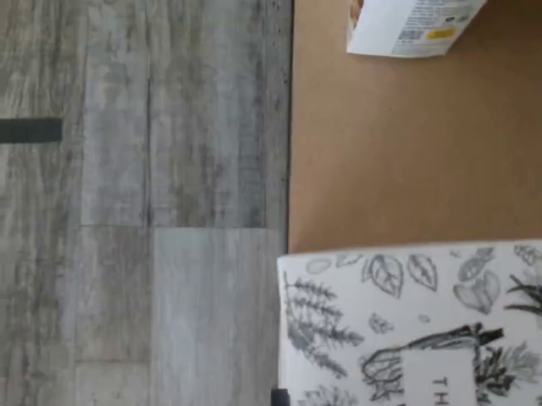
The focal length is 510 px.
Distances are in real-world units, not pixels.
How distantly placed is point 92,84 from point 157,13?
0.236 ft

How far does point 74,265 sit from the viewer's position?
0.371 metres

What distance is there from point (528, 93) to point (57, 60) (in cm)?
32.6

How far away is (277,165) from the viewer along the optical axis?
0.376m

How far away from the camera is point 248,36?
0.384 metres

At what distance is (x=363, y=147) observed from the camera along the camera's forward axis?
0.991ft

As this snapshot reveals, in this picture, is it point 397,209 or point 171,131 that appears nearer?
point 397,209

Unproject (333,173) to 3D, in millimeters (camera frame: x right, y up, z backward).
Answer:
(33, 23, -302)

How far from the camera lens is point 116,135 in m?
0.379

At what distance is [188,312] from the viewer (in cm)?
36.8

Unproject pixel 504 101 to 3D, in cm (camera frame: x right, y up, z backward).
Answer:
(13.3, 6.5, -30.2)

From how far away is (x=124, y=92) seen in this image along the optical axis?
38.1cm

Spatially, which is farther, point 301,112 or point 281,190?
point 281,190

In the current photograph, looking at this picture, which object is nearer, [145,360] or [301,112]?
[301,112]

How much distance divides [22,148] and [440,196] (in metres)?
0.297

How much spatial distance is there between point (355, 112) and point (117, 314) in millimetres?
218

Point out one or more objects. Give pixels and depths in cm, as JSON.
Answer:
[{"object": "brown shelf board", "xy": [406, 153], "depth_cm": 30.1}]

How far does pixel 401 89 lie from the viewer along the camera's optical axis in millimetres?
304
